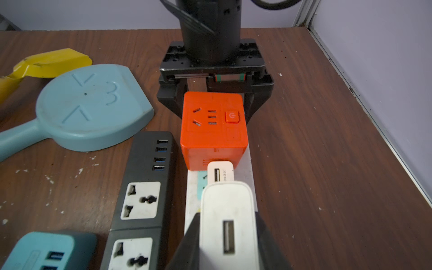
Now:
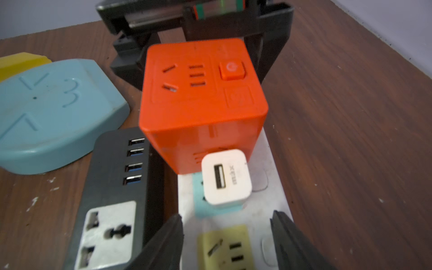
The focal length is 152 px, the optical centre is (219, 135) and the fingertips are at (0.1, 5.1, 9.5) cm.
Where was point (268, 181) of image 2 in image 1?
[246, 183]
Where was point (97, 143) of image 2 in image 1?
[134, 138]
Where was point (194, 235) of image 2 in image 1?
[195, 210]
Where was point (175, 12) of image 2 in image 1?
[203, 75]
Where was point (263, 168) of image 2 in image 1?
[244, 174]
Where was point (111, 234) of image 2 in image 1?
[144, 200]
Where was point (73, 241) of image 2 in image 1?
[119, 201]
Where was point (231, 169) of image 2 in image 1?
[224, 172]
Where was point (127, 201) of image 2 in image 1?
[155, 181]
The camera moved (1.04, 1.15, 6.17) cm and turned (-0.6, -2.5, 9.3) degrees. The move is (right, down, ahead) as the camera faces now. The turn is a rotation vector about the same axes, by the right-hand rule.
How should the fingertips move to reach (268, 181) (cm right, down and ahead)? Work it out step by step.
Match in image 1: (246, 183)
Lens distortion: small
Without the rotation = (246, 183) rotated by (0.6, 2.5, -9.3) degrees = (260, 176)
Shift in x = 260 − 268 = -8 px, too small to triangulate
Depth ≈ 11.1 cm
Right of the camera ≈ 3.6 cm
Down from the camera ≈ 3.1 cm
From the fingertips = (right, down, depth) − fingertips = (3.6, 3.1, 11.1) − (0.1, 5.1, 9.5) = (3.5, -2.0, 1.6) cm
Between the fingers? no
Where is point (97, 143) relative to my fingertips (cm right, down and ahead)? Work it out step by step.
Match in image 1: (134, 138)
Lens distortion: small
Without the rotation = (134, 138) rotated by (0.6, 2.5, -9.3) degrees = (144, 149)
Shift in x = 144 − 97 = 47 px
Pixels from centre = 144 − 219 = -75 px
Depth = (focal length × move right − pixels from centre × move ahead) / shift = (152 × 1.04 − (-75) × 6.17) / 47 = (158.08 − (-462.75)) / 47 = 620.83 / 47 = 13.2 cm
Right of the camera = (x − centre x) × depth / focal length = (97 − 219) × 13.2 / 152 = -10.6 cm
Down from the camera = (y − centre y) × depth / focal length = (143 − 135) × 13.2 / 152 = 0.7 cm
From the fingertips = (right, down, depth) − fingertips = (-10.6, 0.7, 13.2) − (0.1, 5.1, 9.5) = (-10.7, -4.4, 3.7) cm
Between the fingers? no
